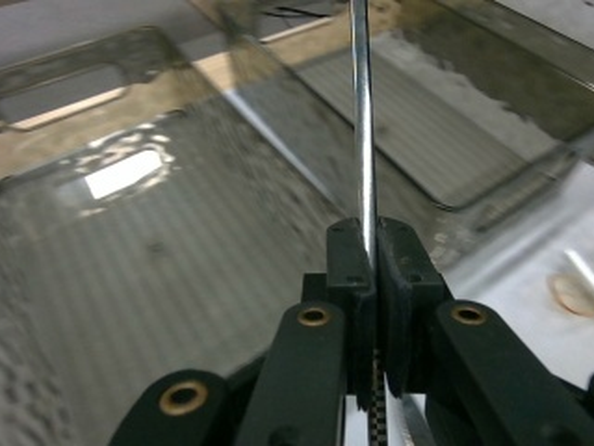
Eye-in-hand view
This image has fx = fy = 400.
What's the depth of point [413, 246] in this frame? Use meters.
About 0.090 m.
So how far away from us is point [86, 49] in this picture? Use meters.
Roughly 0.289 m.
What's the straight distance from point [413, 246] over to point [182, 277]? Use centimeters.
Close to 19.4 cm.
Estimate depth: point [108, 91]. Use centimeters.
31.9 cm from the camera.
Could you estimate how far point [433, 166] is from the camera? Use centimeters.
It's roughly 30.3 cm from the lens.
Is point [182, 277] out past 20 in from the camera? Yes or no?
no
